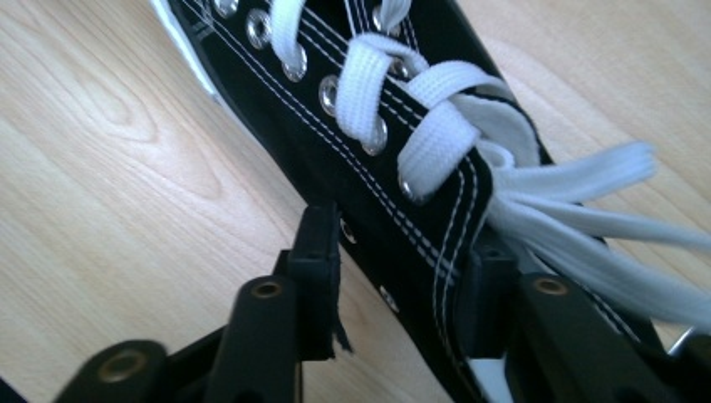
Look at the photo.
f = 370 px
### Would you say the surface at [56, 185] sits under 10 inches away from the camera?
Yes.

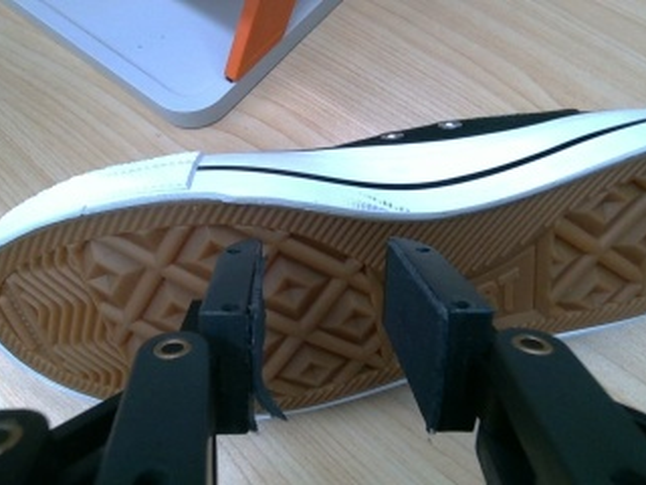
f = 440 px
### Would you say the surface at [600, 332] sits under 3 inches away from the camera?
No.

